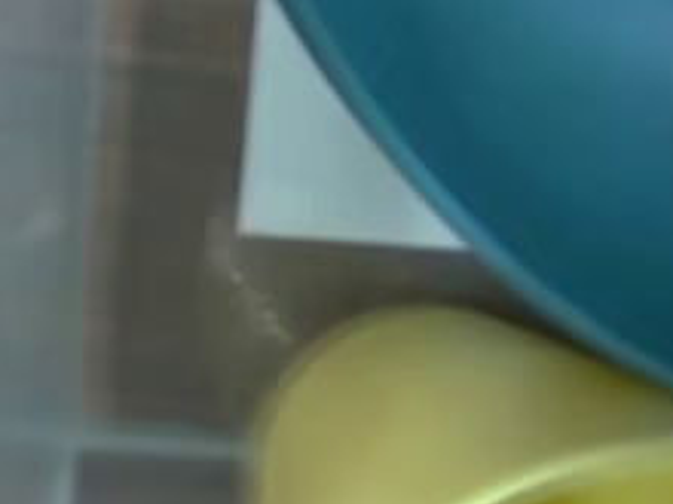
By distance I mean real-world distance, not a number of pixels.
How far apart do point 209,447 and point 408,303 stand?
46 mm

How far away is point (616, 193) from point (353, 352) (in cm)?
5.1

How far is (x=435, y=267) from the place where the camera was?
7.13 inches

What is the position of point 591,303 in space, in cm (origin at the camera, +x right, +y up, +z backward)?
(2.9, -0.6, -11.5)

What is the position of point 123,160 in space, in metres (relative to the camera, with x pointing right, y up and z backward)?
(-0.036, 0.015, -0.169)

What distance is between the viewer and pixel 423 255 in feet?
0.591

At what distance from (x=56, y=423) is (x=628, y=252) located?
10.5cm

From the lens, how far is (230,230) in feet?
0.571

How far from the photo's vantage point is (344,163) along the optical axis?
17.3 cm

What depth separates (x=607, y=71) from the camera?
0.156 meters

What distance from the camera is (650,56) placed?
0.159 metres

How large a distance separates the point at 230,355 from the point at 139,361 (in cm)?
1.7

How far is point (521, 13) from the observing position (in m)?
0.152

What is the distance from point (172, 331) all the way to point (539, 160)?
73mm

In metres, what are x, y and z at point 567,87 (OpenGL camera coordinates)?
(0.034, 0.024, -0.152)

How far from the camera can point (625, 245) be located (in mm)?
135

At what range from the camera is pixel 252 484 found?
0.186m
